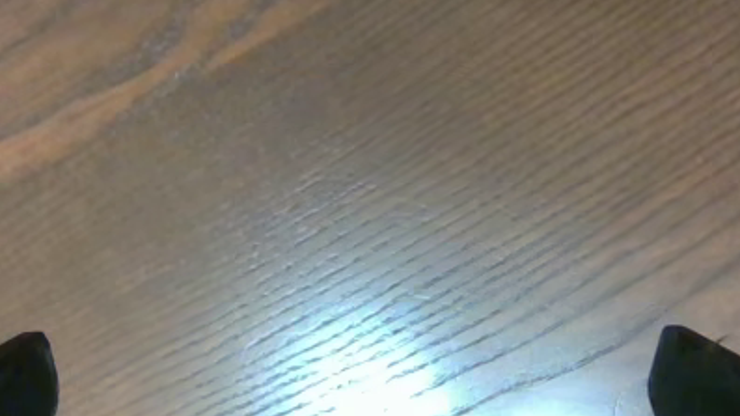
Operator: So how far away from us is the surface at <580, 88> in this picture?
Robot: Roughly 0.217 metres
Operator: i need the depth for the surface at <470, 388>
Robot: Roughly 0.243 metres
Operator: Need depth of the surface at <94, 260> from the camera.
Robot: Roughly 0.247 metres
Operator: I'm wondering how far the surface at <94, 260> is from the surface at <86, 219>.
Robot: Roughly 0.017 metres
Operator: Please give distance of the surface at <580, 88> from the surface at <515, 217>.
Robot: Roughly 0.052 metres
Operator: Distance of the surface at <515, 217> from the lens?
Robot: Roughly 0.229 metres
Operator: From the surface at <552, 120>, how far is the surface at <470, 388>?
Robot: Roughly 0.108 metres
Operator: What's the range from the camera to the surface at <86, 219>?
Robot: Roughly 0.244 metres
